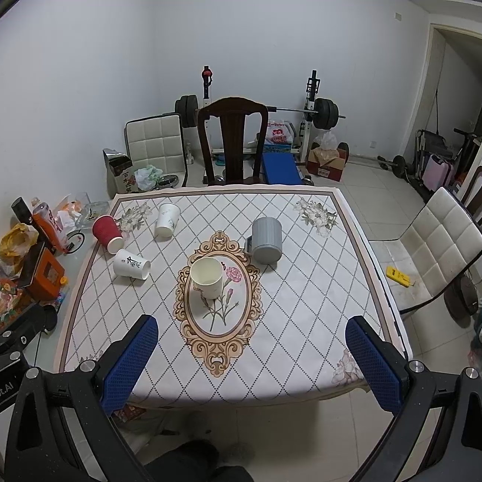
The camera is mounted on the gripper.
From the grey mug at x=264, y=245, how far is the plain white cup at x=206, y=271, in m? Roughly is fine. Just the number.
0.15

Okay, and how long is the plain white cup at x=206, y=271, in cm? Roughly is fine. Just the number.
10

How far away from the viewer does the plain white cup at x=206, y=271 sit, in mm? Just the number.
496

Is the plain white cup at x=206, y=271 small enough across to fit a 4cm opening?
no

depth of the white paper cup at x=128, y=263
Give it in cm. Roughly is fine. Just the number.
53

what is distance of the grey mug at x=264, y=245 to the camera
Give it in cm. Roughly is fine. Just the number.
56

